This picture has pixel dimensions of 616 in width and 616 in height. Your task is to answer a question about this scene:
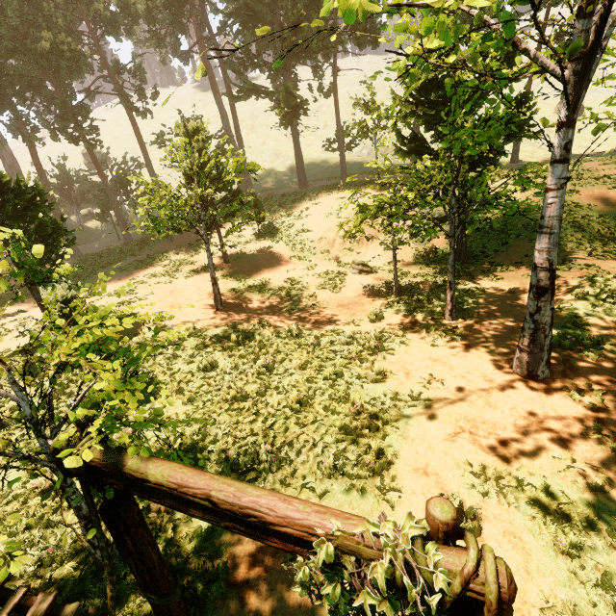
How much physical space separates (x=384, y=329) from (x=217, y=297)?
787 centimetres

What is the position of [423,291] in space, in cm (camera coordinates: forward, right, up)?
(1469, 553, 80)

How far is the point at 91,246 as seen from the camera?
35688mm

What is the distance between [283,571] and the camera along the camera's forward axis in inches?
188

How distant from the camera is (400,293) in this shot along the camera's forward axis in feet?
49.1

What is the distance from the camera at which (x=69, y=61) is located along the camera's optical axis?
24.4 meters

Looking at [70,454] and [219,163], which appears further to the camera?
[219,163]

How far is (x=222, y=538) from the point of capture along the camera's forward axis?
5.27m

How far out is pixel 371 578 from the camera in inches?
72.0

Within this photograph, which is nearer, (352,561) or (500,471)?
(352,561)

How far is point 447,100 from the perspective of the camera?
667 inches

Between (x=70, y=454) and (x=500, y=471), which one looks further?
(x=500, y=471)

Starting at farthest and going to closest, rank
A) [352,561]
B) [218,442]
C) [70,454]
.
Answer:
[218,442]
[70,454]
[352,561]

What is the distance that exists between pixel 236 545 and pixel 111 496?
2.91m

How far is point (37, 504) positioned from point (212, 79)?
138ft

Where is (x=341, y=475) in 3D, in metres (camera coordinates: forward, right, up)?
(5.96, 0.64, -3.25)

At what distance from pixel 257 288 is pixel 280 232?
356 inches

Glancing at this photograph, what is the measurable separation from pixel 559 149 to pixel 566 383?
221 inches

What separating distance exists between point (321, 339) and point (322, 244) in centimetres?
1251

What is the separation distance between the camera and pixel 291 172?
146 feet

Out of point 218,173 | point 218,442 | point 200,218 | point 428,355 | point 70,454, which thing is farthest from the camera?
point 218,173

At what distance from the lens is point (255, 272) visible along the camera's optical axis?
19.8 metres

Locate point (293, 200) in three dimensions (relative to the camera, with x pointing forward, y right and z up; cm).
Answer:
(2969, -144, 1034)
